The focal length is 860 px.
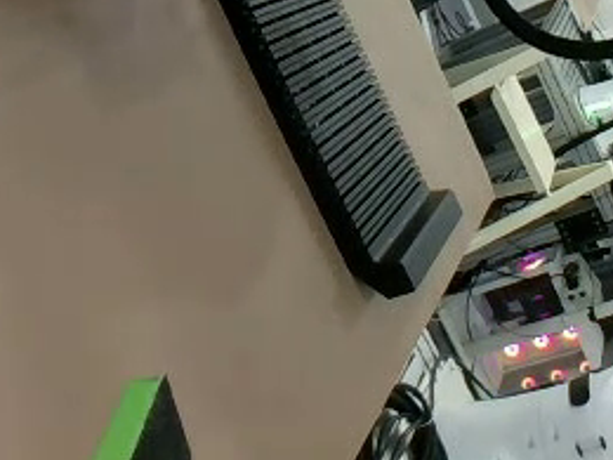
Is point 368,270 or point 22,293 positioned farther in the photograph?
point 368,270

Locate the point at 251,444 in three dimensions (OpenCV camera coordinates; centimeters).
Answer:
(-3.8, 14.1, 55.0)

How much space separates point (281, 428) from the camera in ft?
1.910

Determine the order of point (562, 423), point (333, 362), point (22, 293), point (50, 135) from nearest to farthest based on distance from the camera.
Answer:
point (22, 293), point (50, 135), point (333, 362), point (562, 423)

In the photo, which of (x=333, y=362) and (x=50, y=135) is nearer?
(x=50, y=135)

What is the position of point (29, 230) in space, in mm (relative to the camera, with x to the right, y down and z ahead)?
(-150, 2, 448)

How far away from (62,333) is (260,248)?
209mm

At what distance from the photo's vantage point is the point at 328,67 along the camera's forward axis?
0.760 meters

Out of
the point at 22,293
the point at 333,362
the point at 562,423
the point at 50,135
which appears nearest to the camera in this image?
the point at 22,293

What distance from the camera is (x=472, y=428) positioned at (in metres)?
0.979

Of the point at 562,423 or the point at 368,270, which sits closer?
the point at 368,270

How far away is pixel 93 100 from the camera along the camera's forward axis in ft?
1.698

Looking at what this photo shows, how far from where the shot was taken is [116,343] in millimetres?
478

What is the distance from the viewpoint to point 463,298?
2968 millimetres

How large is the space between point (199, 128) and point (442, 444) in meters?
0.535

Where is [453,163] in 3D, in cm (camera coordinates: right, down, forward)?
(17.4, -7.7, 99.7)

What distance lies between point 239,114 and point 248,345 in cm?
18.2

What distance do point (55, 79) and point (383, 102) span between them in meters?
0.413

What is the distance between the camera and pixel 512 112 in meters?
2.097

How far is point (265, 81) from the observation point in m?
0.692

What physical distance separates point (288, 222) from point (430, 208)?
0.210 meters

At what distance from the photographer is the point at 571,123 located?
262.2 centimetres

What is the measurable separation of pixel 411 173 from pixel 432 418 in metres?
0.307
